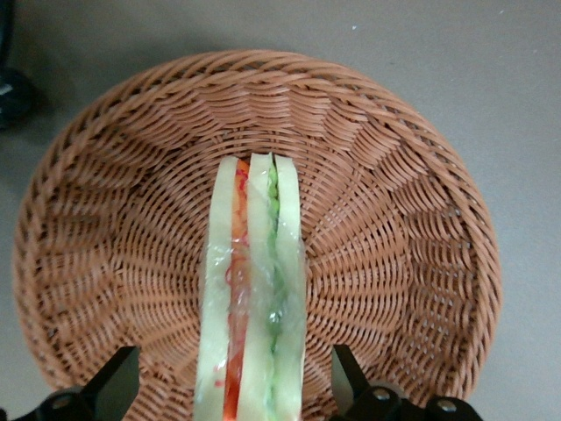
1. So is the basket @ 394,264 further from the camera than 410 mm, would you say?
nope
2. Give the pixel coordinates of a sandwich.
255,290
